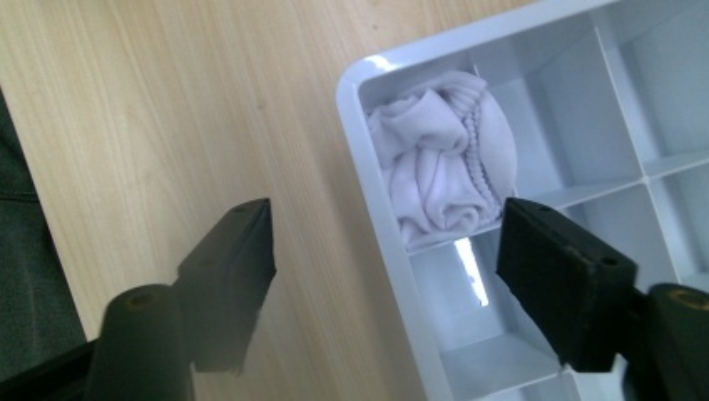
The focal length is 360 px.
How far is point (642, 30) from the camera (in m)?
0.199
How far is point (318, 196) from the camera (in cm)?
22.2
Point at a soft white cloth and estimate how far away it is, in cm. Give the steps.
Position in the image: (442, 136)
Endpoints: (424, 83), (471, 232)
Size in pixels = √((471 − 424)² + (232 − 83)²) = 156 px
Physical size ≈ 7.0 cm
Distance = focal length × physical size / size in pixels = 360 × 7.0 / 156 = 16.2 cm
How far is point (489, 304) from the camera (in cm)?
22.0
